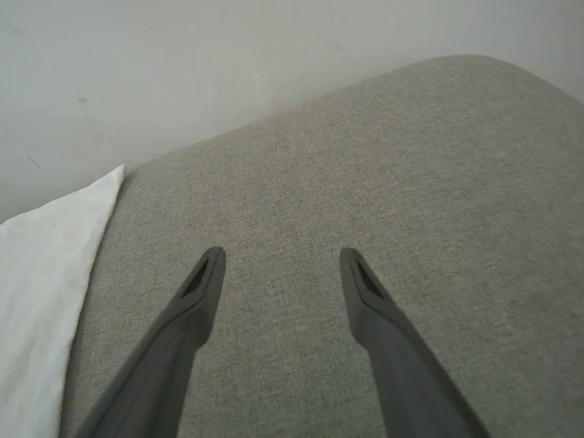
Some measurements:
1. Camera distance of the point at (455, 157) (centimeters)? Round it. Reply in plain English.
In this image, the depth of the point at (455, 157) is roughly 20 cm.
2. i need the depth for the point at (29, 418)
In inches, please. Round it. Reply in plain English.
The distance between the lens and the point at (29, 418) is 6 in.
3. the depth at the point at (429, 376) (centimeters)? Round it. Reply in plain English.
The range from the camera to the point at (429, 376) is 6 cm.
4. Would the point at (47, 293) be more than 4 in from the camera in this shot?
Yes
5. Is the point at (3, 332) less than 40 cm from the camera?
Yes
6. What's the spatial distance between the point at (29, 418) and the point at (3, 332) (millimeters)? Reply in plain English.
Straight-line distance, the point at (29, 418) to the point at (3, 332): 77 mm.
